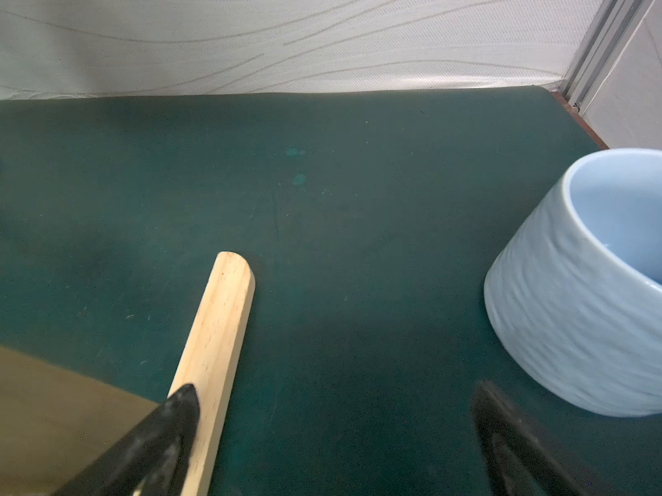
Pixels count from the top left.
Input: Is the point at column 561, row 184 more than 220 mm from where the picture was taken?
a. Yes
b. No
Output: b.
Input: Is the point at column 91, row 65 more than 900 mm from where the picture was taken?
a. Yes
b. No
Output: b.
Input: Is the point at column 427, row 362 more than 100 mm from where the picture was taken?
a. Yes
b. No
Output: a.
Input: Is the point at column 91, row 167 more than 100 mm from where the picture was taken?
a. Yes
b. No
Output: a.
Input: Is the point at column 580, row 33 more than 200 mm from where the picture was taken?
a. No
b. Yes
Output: b.
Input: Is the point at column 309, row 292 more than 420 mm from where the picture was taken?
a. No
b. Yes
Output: a.
